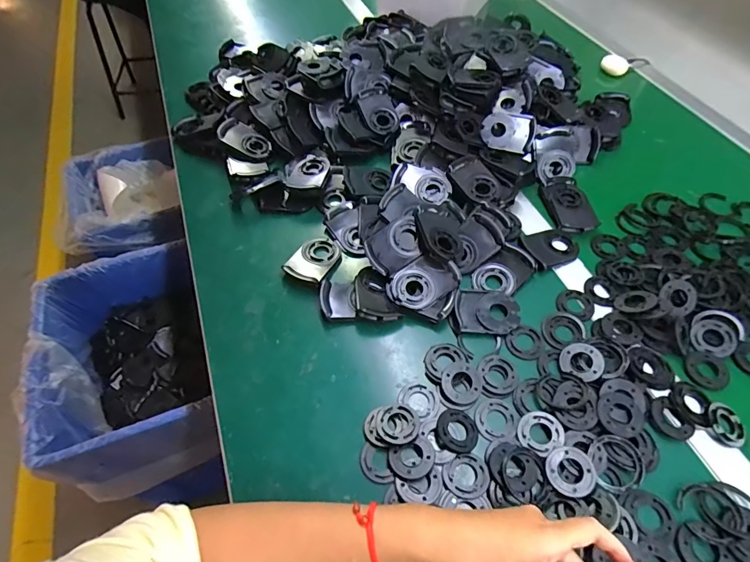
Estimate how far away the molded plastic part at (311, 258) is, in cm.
55.3
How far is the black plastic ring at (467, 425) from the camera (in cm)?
42.7
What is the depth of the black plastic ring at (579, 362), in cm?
45.9
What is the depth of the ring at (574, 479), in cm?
39.1
